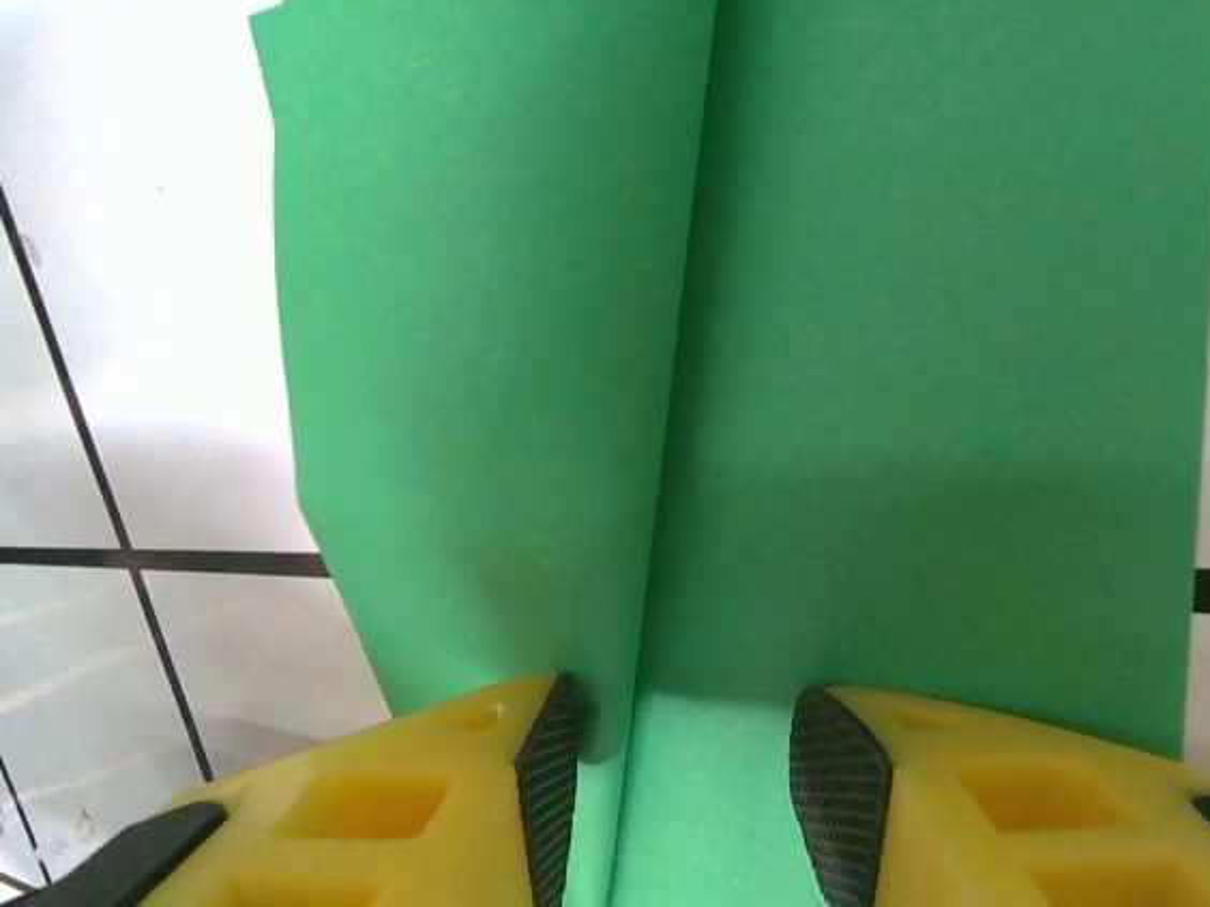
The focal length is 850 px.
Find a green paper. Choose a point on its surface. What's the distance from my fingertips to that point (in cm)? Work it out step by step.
Where the fingertips would meet: pixel (704, 714), depth: about 9.3 cm
Green paper: pixel (932, 468), depth: about 7.5 cm
Ahead = object depth - fingertip depth = 7.5 - 9.3 = -1.8 cm
Right of the fingertips: about 2.0 cm
Down from the fingertips: about -2.8 cm
Straight-line distance = sqrt(ahead^2 + right^2 + down^2) = sqrt((-1.8)^2 + 2.0^2 + (-2.8)^2) = 3.9 cm
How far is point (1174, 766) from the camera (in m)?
0.067
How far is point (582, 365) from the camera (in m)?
0.086
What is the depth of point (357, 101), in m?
0.091
